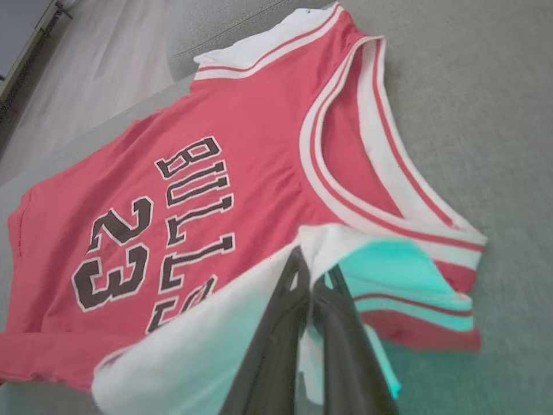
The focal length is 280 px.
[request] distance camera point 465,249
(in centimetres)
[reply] It's roughly 12.7 cm from the lens.
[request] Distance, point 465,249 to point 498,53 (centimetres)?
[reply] Just about 13.5 cm.
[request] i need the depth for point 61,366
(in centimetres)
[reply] Somewhere near 19.8 cm.
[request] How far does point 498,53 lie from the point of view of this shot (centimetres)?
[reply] It's roughly 16.9 cm from the lens.
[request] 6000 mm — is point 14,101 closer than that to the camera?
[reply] yes
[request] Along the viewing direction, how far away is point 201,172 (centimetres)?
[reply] Somewhere near 23.6 cm.
